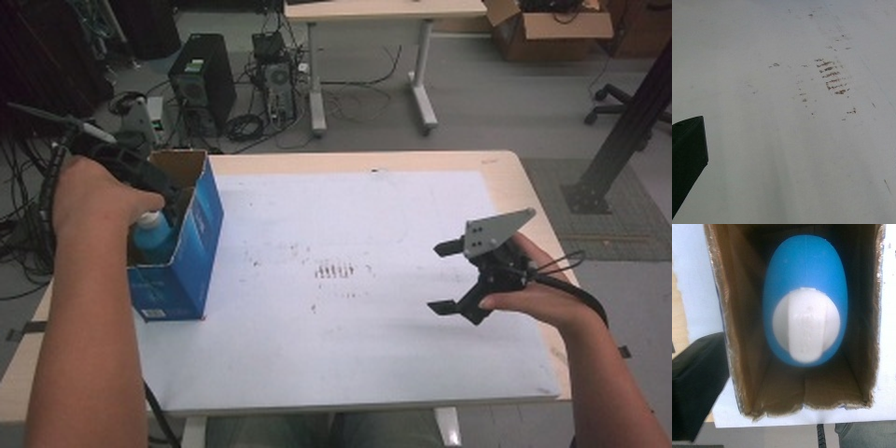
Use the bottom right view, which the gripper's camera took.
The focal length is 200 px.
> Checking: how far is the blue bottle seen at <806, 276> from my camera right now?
approx. 4.0 in
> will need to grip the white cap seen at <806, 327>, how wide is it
approx. 1.2 in
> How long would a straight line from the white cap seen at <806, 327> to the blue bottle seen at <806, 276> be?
approx. 1.1 in
